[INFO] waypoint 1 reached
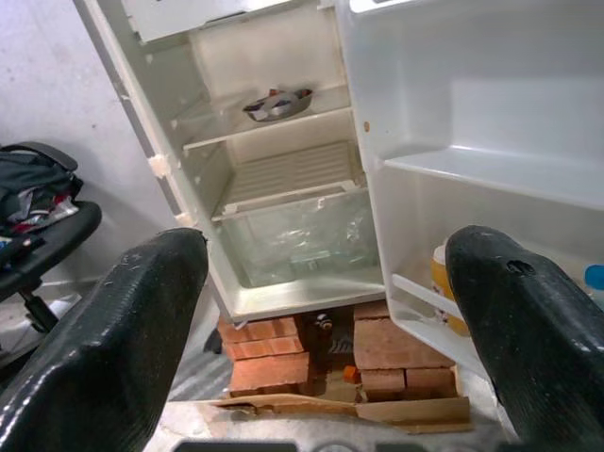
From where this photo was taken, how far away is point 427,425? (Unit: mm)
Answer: ~835 millimetres
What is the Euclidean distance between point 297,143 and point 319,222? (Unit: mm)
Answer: ~264 millimetres
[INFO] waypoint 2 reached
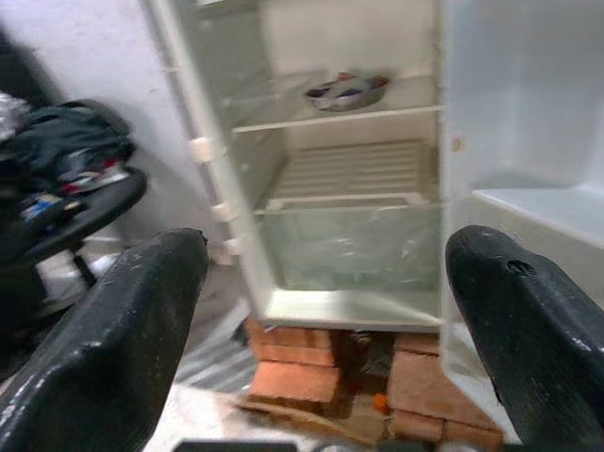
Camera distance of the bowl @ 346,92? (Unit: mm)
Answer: ~675 millimetres
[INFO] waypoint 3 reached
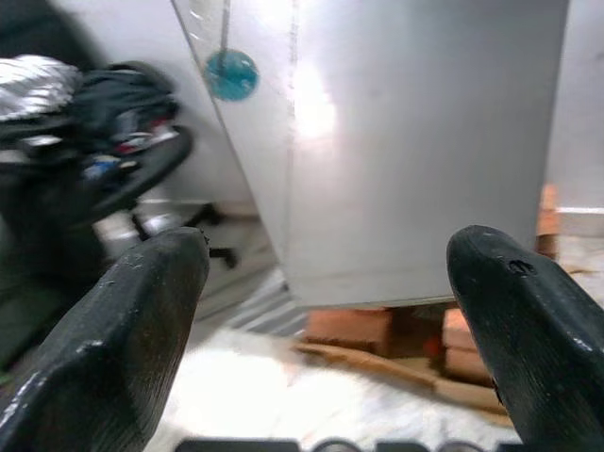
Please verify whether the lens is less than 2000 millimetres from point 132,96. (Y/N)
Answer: Y
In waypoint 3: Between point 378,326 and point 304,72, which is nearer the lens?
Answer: point 304,72
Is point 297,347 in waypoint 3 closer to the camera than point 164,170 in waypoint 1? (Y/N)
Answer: N
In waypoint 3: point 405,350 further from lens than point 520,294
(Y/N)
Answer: Y
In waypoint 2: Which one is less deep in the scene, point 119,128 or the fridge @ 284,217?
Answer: the fridge @ 284,217
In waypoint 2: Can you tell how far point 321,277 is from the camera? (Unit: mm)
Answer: ~863 millimetres
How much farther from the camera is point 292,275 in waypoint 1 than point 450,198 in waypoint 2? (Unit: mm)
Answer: 505 millimetres
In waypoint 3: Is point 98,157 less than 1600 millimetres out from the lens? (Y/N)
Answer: Y
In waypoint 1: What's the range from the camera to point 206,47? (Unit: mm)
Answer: ~932 millimetres
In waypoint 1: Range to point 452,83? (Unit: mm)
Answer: ~488 millimetres
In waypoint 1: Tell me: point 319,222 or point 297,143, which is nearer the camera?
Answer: point 319,222
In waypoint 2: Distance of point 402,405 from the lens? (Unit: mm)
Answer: ~718 millimetres
